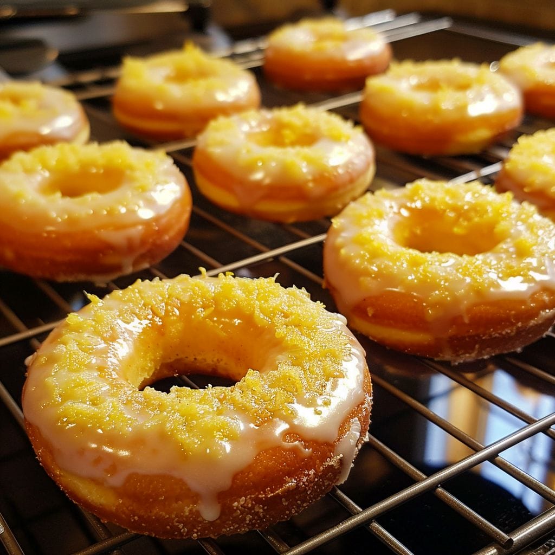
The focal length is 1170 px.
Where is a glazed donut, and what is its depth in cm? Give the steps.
Pixel: (198, 428)
Opposite edges: (25, 414), (369, 394)
Size in the image = √((369 - 25)² + (414 - 394)²) = 345 px
Real size ≈ 8.9 cm
Depth = focal length · real size / size in the image = 1170 · 8.9 / 345 = 30.2 cm
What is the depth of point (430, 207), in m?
0.402
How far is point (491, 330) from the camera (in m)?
0.358
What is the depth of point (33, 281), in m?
0.416
